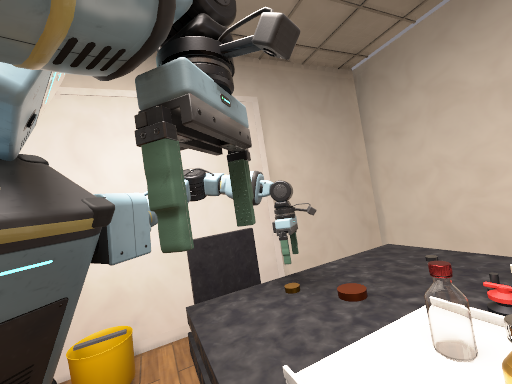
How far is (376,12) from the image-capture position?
2283 mm

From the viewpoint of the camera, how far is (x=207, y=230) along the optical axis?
7.351 feet

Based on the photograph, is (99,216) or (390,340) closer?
(99,216)

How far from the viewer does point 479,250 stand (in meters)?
2.345

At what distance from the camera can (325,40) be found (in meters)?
2.600

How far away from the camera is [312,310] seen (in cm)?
61.1

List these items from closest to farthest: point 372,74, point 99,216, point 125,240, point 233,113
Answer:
point 233,113, point 99,216, point 125,240, point 372,74

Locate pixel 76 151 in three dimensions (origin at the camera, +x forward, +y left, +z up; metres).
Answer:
(1.884, 1.405, 0.317)

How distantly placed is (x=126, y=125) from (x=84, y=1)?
223.6 centimetres

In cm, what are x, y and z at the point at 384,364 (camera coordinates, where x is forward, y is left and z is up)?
(37.7, -20.1, -27.0)

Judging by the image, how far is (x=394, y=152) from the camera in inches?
118.28

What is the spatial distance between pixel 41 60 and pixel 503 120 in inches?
119.43

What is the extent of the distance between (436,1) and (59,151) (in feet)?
11.713

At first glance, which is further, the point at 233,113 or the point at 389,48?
the point at 389,48

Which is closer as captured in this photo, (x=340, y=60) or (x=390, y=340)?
(x=390, y=340)

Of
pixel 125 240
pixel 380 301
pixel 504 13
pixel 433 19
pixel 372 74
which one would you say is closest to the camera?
pixel 125 240

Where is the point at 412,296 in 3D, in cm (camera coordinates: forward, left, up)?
(60.4, -39.3, -26.2)

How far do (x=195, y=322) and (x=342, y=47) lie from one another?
10.416 feet

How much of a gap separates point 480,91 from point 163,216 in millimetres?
3078

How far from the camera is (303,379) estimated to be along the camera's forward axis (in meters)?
0.372

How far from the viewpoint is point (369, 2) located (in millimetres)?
2165

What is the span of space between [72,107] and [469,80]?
3492 mm

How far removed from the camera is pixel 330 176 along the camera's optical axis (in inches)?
118.65
